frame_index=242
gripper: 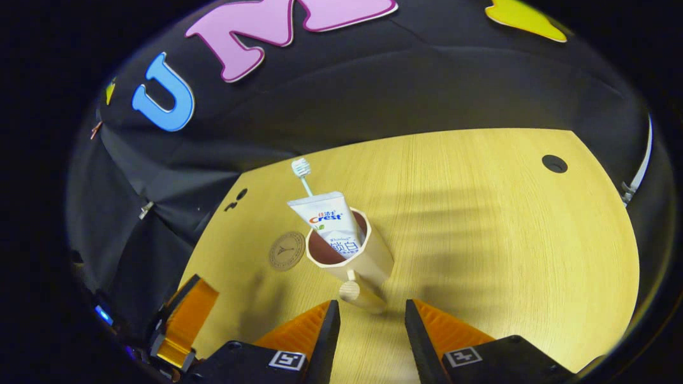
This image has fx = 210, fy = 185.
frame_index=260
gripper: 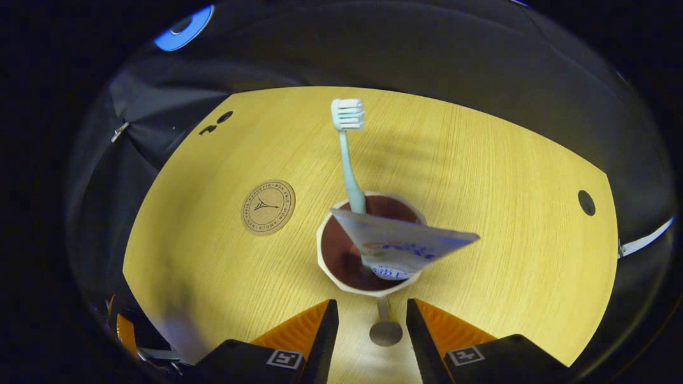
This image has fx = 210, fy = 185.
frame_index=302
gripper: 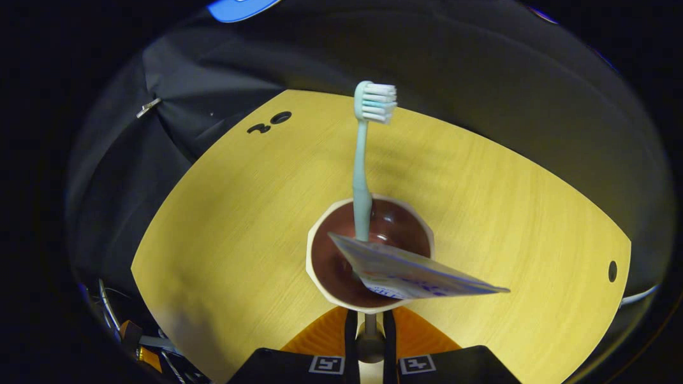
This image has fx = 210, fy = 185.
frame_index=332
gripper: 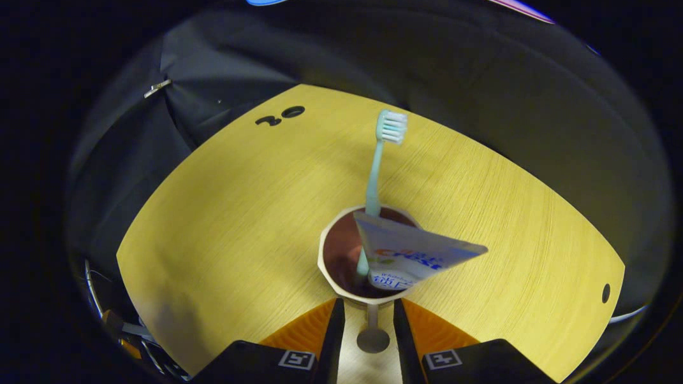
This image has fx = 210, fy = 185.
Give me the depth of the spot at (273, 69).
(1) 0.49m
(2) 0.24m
(1) 0.49m
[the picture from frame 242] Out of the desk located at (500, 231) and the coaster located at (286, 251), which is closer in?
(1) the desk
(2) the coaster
(1) the desk
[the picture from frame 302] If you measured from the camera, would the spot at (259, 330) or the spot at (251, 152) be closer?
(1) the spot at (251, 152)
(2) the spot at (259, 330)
(2) the spot at (259, 330)
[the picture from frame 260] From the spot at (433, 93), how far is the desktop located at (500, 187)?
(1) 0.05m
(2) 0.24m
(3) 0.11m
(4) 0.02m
(2) 0.24m
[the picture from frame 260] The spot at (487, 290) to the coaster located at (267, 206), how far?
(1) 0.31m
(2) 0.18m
(1) 0.31m
